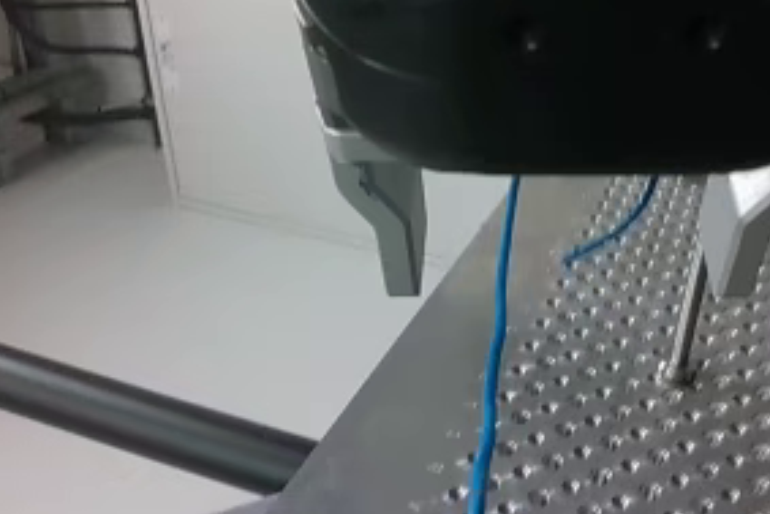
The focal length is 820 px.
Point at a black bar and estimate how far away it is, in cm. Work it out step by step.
Pixel: (93, 406)
Edges: (98, 441), (116, 382)
Size in the image = √((116 - 98)² + (441 - 382)²) = 62 px
Actual size ≈ 2.8 cm
Distance = focal length · actual size / size in the image = 820 · 2.8 / 62 = 37.0 cm
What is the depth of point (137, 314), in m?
1.508
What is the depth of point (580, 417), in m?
0.364
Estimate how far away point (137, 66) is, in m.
1.932
